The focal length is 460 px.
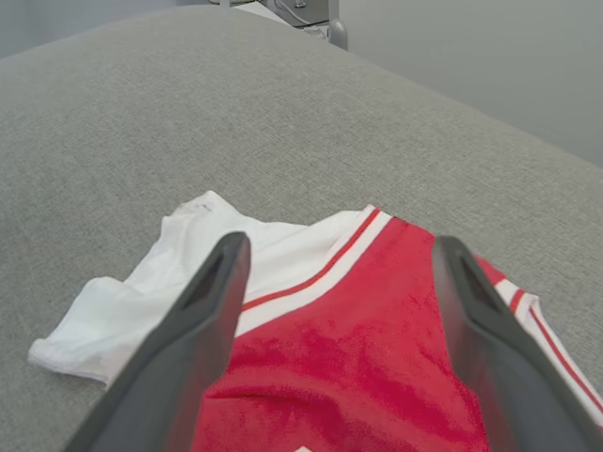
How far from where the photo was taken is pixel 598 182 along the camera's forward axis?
295 millimetres

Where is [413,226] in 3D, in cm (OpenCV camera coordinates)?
(6.0, 0.1, 24.3)

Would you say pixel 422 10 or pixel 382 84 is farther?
pixel 422 10

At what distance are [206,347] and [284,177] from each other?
220 mm

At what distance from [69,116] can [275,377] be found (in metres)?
0.299

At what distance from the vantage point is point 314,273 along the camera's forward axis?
0.763ft

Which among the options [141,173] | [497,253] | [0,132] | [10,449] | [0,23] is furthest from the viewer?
[0,23]

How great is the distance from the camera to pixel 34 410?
0.692 ft

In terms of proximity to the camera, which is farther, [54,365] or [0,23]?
[0,23]

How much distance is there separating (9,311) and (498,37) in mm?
564

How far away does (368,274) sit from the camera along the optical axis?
0.226 metres

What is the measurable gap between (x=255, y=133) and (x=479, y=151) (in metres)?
0.161

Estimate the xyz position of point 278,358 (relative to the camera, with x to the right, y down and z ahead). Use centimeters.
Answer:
(-0.9, 5.5, 19.4)

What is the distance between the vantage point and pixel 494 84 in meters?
0.581

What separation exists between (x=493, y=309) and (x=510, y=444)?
0.022 m

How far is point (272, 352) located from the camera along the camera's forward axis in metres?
0.195

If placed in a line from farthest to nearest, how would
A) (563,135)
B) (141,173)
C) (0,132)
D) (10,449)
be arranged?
(563,135)
(0,132)
(141,173)
(10,449)

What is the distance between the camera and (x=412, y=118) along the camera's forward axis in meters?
0.349

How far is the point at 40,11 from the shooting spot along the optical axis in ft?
5.406

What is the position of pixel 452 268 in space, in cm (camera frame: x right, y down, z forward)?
(3.1, 0.9, 9.2)

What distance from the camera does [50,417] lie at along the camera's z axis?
0.682 feet

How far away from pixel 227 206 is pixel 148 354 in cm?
19.0

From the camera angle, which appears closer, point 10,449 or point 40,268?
point 10,449
